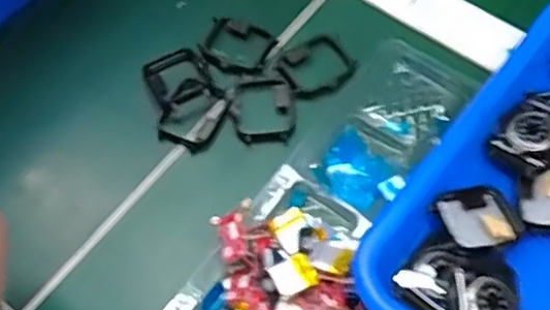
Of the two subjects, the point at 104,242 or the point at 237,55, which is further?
the point at 237,55

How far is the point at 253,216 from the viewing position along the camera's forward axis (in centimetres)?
36.3

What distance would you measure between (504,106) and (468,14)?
0.379 ft

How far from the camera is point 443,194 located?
343 mm

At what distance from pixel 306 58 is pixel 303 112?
40mm

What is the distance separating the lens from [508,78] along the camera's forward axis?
0.365 meters

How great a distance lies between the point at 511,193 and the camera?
35.5cm

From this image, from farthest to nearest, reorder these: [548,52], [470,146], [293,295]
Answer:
[548,52] → [470,146] → [293,295]

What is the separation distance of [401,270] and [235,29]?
0.200 meters

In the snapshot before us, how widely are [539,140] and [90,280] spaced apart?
26.2cm

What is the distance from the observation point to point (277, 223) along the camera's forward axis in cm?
33.9

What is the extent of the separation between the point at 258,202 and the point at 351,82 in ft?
0.333

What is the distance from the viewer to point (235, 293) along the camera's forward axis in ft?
1.081

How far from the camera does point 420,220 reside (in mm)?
337

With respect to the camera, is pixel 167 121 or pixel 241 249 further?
pixel 167 121

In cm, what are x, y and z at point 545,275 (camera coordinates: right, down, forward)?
(13.8, 6.1, 32.9)

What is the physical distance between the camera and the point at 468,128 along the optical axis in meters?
0.352

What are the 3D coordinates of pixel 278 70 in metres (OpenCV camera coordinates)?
(0.002, -0.054, 0.415)

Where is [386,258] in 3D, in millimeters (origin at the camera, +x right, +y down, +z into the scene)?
(56, 52, 323)

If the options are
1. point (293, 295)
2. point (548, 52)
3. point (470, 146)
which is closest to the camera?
point (293, 295)

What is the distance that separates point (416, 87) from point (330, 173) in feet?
0.272

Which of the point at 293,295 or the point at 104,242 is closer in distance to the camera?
the point at 293,295

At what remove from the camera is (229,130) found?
1.308 ft
